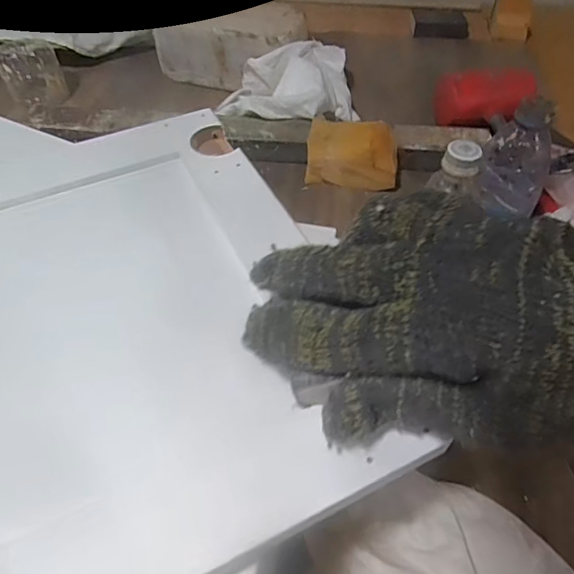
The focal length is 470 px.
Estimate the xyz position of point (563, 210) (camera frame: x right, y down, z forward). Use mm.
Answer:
(326, -90, 557)

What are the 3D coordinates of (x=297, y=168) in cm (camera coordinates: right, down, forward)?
(1.5, -16.7, 66.8)

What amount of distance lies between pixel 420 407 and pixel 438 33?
96.3 cm

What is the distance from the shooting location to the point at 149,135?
328 mm

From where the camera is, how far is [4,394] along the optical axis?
331 mm

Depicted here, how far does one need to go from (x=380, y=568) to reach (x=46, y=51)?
2.751 ft

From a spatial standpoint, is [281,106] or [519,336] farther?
[281,106]

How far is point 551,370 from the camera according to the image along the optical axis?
0.14 metres

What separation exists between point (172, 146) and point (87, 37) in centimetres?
68.7

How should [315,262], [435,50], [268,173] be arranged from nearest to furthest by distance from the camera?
[315,262]
[268,173]
[435,50]

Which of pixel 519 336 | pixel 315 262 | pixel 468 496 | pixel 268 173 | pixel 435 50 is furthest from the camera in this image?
pixel 435 50

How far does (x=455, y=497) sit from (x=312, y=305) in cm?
27.2

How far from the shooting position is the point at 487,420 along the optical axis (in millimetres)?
154

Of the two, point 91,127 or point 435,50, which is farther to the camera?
point 435,50

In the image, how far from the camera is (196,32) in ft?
2.44

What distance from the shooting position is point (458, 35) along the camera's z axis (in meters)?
0.92

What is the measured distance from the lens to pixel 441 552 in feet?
1.07

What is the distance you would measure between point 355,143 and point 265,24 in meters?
0.30

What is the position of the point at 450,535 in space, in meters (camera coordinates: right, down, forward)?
(0.116, 0.176, 0.335)

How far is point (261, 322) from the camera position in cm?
18.9

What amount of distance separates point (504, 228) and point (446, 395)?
0.06 meters

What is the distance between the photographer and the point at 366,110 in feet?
2.51

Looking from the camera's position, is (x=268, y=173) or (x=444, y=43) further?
(x=444, y=43)
